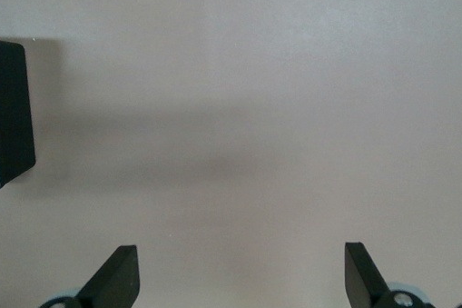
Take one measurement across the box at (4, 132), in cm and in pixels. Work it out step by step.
Real size ~ 22.9 cm
Opposite edges: (4, 41), (4, 185)
Size in the image = 185 - 41 = 144 px
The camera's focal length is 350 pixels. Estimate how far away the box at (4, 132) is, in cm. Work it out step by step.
Distance = focal length * real size / size in the image = 350 * 22.9 / 144 = 55.7 cm
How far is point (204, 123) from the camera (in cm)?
62.5
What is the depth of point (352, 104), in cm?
61.3
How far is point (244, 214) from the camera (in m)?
0.654
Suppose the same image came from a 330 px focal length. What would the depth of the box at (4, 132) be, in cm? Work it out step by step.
Distance = focal length * real size / size in the image = 330 * 22.9 / 144 = 52.5 cm
